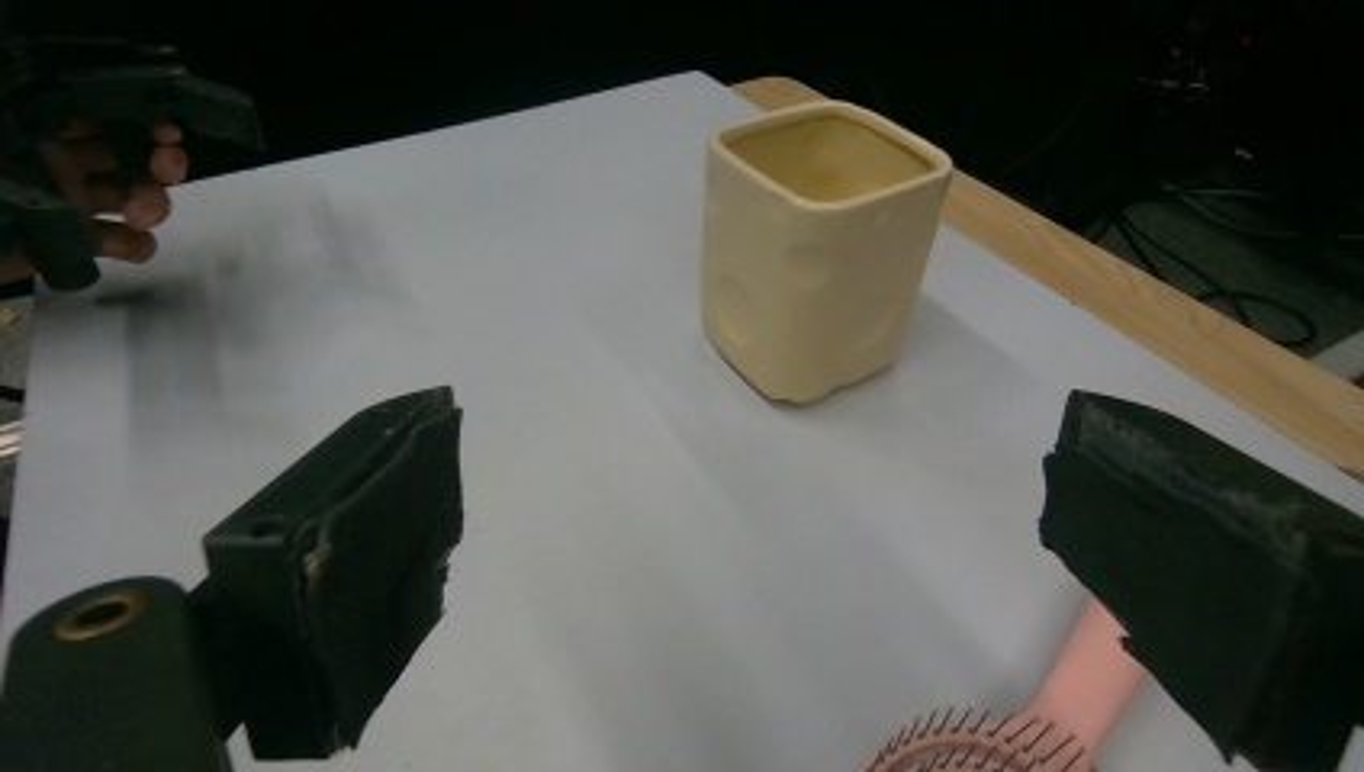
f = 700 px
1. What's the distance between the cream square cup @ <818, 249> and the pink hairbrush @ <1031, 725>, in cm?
Straight line: 16.9 centimetres.
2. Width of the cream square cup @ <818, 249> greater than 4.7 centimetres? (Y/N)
Y.
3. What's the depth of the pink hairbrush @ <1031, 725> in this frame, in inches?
Roughly 8.0 inches from the viewpoint.
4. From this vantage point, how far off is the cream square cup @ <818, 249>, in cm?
26.1 centimetres or so.
